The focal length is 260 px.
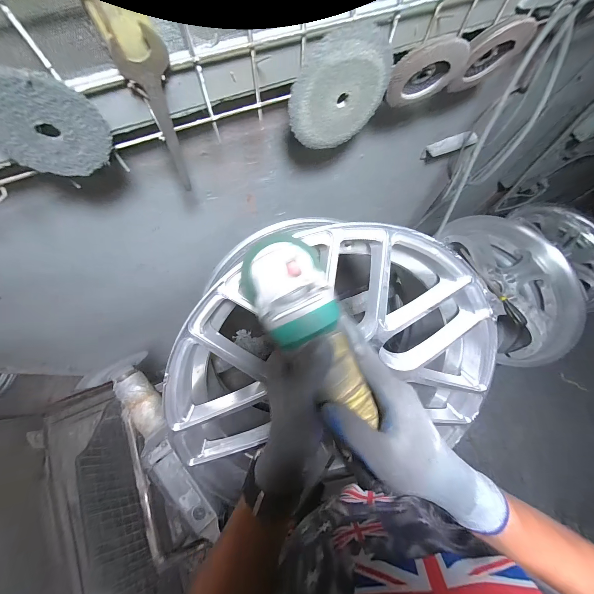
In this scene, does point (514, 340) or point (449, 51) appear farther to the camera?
point (514, 340)

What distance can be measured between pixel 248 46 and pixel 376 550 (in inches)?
18.94

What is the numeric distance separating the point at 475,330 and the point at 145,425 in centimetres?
64.7

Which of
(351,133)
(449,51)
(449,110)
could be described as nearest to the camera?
(449,51)

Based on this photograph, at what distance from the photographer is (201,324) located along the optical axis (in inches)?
12.94

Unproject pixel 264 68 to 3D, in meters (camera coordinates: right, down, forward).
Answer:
(-0.033, -0.234, 0.262)

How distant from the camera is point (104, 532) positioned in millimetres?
1047

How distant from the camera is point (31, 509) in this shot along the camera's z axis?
105.3cm

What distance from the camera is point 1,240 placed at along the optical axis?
0.343 m

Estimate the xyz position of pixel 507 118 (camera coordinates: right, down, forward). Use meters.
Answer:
(0.420, -0.357, 0.511)

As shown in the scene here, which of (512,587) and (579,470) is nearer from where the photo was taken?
(512,587)

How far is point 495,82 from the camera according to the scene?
1.442ft

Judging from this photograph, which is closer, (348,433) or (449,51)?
(348,433)

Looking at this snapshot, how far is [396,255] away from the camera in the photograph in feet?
1.271

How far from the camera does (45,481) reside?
3.535 feet

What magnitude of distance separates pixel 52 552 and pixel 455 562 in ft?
5.141

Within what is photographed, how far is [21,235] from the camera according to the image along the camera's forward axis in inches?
13.90

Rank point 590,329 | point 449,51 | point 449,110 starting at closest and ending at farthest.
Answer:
1. point 449,51
2. point 449,110
3. point 590,329

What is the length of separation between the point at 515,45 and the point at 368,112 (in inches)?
7.78

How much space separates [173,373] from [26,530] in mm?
1433

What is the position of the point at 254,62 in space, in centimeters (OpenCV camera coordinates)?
(-4.1, -22.9, 24.9)

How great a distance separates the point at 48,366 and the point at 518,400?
5.974 feet

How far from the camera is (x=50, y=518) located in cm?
103.9
